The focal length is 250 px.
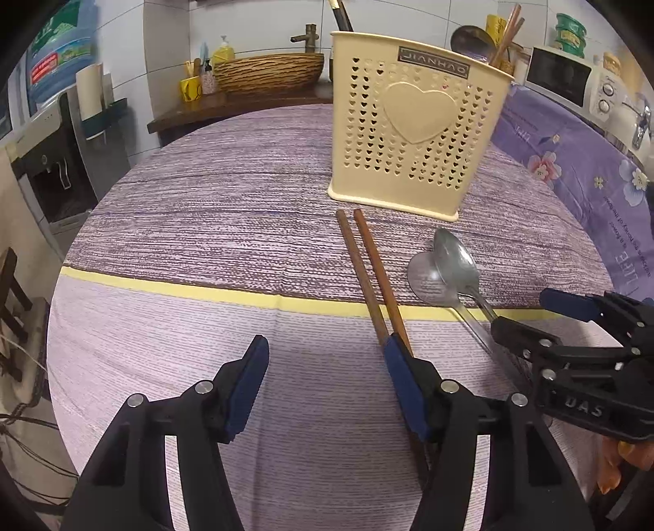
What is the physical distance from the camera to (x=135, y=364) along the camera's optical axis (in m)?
0.12

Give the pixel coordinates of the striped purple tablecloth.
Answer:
(212, 229)

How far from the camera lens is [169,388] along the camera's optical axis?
11.3 cm

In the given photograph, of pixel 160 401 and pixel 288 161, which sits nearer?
pixel 160 401

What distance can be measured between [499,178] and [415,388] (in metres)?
0.39

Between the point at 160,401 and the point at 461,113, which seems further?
the point at 461,113

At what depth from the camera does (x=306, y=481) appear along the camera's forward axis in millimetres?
90

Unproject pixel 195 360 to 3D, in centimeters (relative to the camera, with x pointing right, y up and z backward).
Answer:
(-7.8, -5.1, -12.7)

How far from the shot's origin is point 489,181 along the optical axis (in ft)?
0.98

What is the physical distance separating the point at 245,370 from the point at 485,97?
228 mm

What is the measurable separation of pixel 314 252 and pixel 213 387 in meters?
0.13

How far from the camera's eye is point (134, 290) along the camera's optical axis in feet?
0.50

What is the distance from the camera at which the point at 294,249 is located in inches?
7.37

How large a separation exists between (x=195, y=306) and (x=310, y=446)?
4.42 inches

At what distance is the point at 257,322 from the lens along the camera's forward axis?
147 millimetres

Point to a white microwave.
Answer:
(572,82)

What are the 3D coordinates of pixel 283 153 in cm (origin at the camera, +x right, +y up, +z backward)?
(-5.9, 15.9, -29.9)

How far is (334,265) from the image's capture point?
17.9cm

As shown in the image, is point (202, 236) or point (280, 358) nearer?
point (280, 358)
